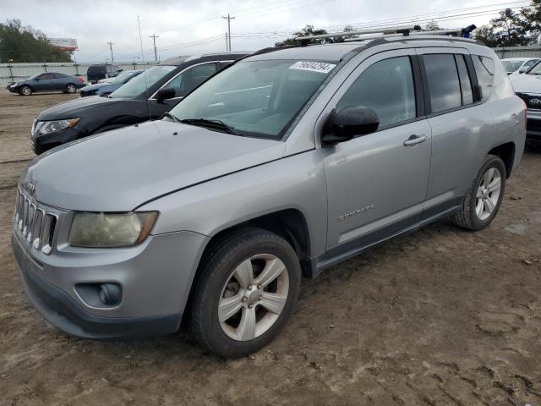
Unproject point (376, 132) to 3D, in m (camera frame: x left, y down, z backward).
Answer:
(-0.74, -0.49, -3.19)

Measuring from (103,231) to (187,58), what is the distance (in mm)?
5578

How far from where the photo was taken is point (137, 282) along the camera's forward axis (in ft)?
7.16

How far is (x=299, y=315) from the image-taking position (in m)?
3.16

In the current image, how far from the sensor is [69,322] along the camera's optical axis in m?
2.35

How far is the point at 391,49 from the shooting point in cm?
338

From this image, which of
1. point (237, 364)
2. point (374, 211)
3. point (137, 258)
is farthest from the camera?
point (374, 211)

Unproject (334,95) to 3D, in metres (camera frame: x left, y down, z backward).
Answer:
(-0.41, -0.70, -2.97)

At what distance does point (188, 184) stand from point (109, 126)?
14.3 ft

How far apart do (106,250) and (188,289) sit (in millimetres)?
453

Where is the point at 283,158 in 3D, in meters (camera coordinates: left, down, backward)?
(-0.08, -0.26, -2.69)

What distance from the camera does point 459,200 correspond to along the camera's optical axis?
4117mm

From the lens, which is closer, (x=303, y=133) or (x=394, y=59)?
(x=303, y=133)

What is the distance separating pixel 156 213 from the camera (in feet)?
7.22

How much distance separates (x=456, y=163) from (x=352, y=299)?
1492 mm

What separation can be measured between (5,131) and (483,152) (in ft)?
41.2

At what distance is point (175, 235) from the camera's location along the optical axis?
223cm

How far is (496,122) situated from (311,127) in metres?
2.28

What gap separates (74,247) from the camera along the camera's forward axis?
225 centimetres

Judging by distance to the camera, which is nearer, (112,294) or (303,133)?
(112,294)

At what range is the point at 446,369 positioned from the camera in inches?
102

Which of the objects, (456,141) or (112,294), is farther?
(456,141)

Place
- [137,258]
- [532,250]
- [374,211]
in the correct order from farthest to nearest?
[532,250], [374,211], [137,258]
